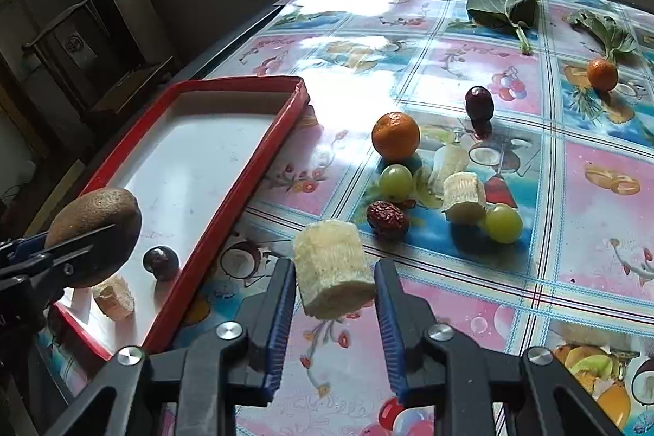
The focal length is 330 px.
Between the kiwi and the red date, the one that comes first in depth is the kiwi.
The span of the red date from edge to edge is 2.7 centimetres.
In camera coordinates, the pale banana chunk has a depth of 10.7 centimetres.
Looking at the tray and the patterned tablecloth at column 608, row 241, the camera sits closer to the patterned tablecloth.
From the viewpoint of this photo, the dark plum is 21.1 centimetres away.
